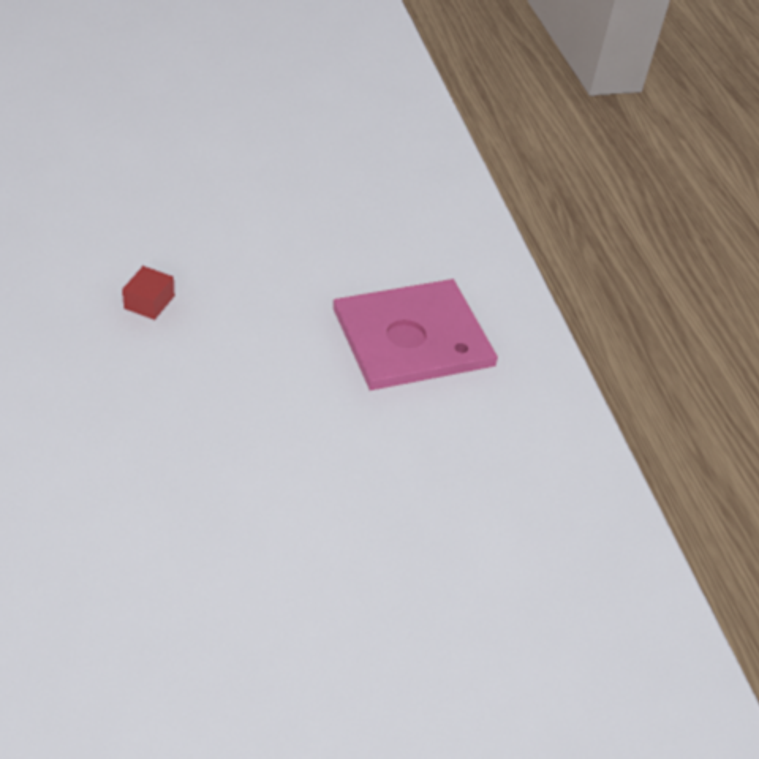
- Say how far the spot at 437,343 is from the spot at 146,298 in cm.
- ~17.7 cm
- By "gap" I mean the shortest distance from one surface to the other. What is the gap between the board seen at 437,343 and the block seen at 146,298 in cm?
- ~9.9 cm
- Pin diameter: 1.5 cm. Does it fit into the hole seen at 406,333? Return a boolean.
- true
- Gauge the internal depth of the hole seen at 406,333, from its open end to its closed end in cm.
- ~0.5 cm
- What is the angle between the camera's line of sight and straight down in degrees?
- ~43°
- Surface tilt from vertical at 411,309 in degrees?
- ~90°
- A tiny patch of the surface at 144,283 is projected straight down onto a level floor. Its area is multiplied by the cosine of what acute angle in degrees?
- ~0°
